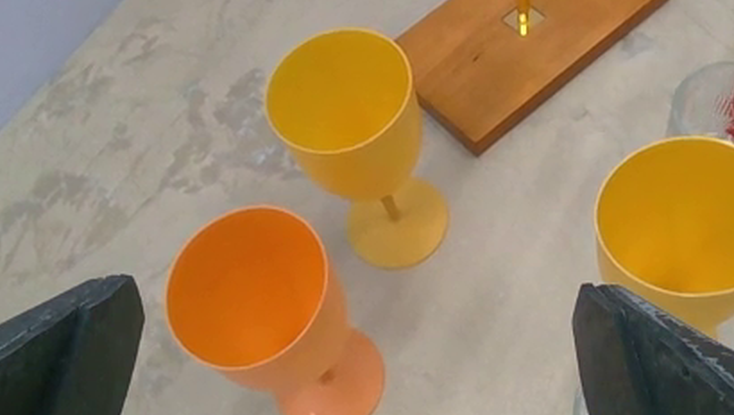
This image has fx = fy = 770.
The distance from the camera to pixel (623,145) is 548 millimetres.
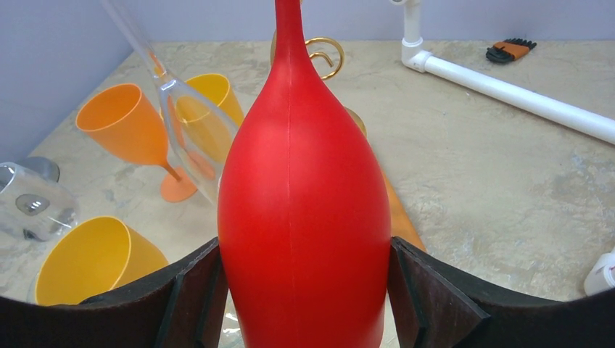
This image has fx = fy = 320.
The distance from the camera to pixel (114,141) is 370 millimetres.
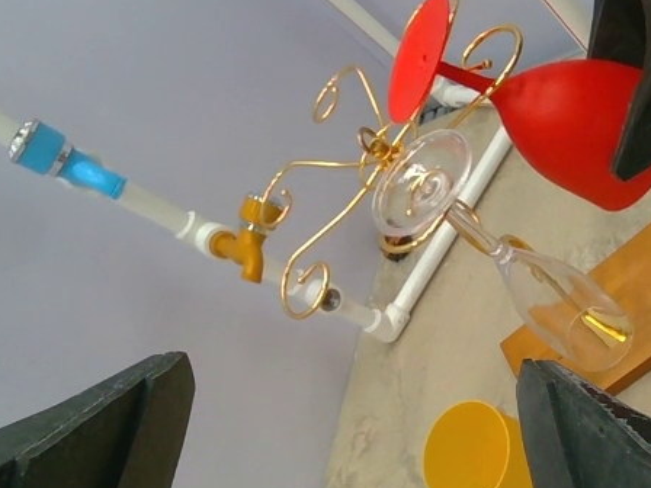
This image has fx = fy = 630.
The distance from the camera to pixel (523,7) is 848 millimetres.
